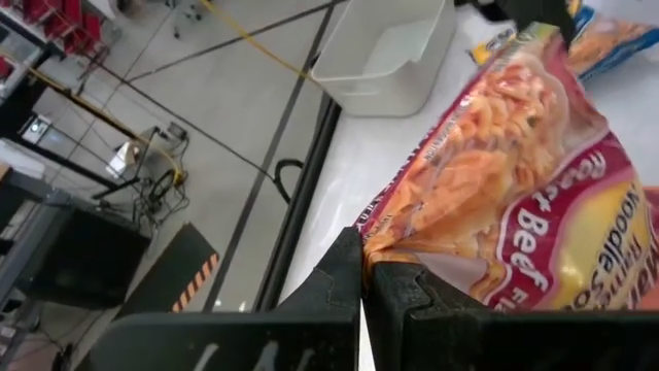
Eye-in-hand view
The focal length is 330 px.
Could you estimate how far the point at (254,122) is from the camera in m? No need to be exact. 2.2
Give a pixel on a packet, and its distance along the optical axis in m. (515,176), 0.1 m
Say the depth of the point at (508,258). Measure in m. No need to be exact. 0.1
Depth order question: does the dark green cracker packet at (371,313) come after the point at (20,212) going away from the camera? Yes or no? No dark green cracker packet in this image
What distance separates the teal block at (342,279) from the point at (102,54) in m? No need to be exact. No teal block in view
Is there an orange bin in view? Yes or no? No
